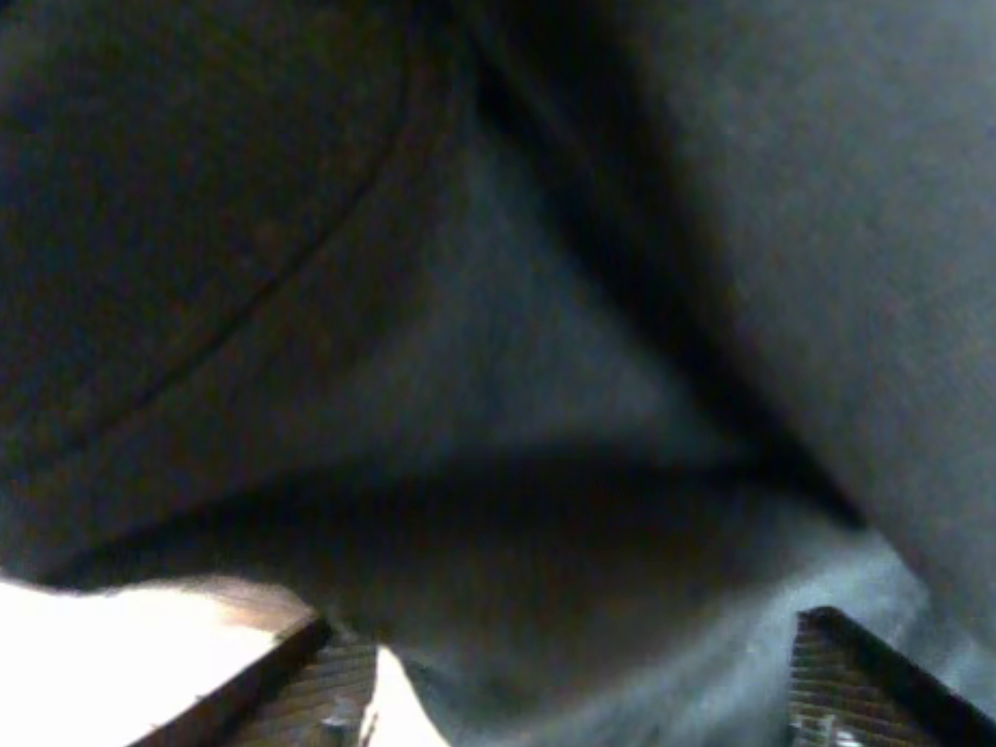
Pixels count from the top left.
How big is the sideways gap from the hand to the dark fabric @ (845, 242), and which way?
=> 1.2 inches right
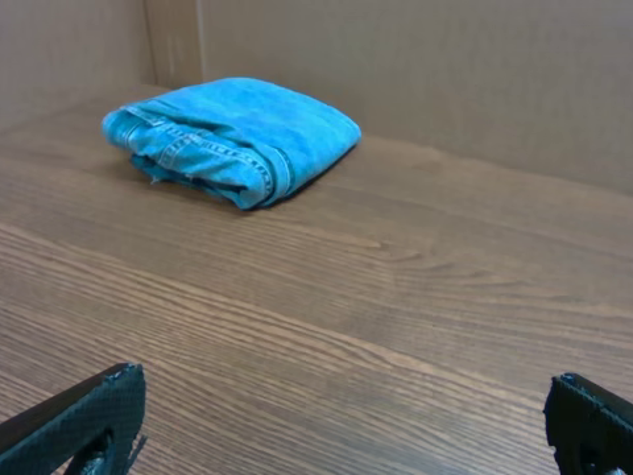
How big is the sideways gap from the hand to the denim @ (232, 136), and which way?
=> 4.6 inches left
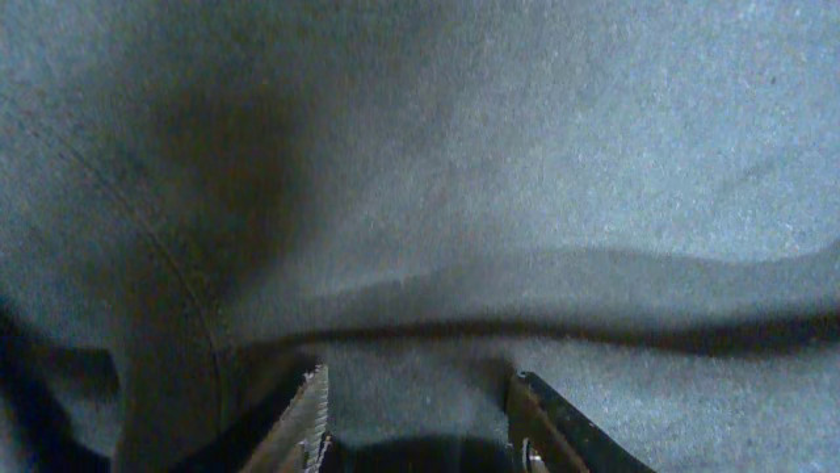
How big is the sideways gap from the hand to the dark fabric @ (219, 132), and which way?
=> 1.5 inches left
